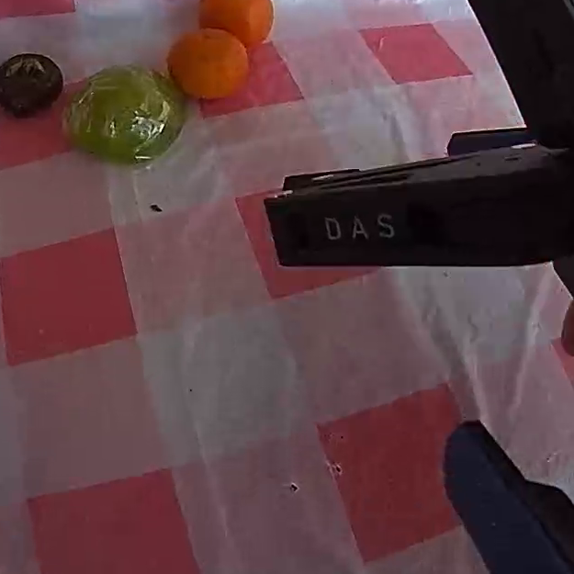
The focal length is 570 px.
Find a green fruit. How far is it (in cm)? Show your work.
Location: (126, 114)
Opposite edges: (72, 99), (179, 130)
Apparent size = √((179 − 72)² + (130 − 99)²) = 111 px
True size ≈ 5.5 cm
Distance from the camera = focal length × true size ÷ apparent size = 570 × 5.5 ÷ 111 = 28.2 cm
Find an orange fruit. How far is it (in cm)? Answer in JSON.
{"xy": [233, 5], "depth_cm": 29.3}
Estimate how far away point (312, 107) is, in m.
0.291
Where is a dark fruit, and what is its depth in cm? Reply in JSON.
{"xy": [29, 81], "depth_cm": 28.5}
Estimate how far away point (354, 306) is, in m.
0.230
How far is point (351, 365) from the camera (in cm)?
21.7
